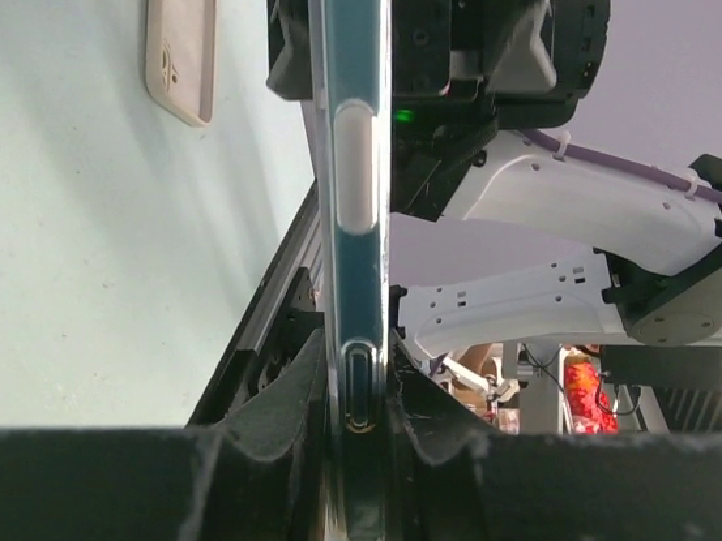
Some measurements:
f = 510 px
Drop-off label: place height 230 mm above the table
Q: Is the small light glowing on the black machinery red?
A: No, it's green.
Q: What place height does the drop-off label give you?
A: The label gives a place height of 230 mm.
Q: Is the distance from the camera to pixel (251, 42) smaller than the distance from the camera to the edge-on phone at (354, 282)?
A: No.
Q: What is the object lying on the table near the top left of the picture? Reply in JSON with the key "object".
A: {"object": "beige phone case"}
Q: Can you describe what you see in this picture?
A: A dark gripper holds what looks like a blue phone in a clear case, seen edge-on, above a pale table with a beige phone case on it, while white and black robot arm parts are visible to the right.
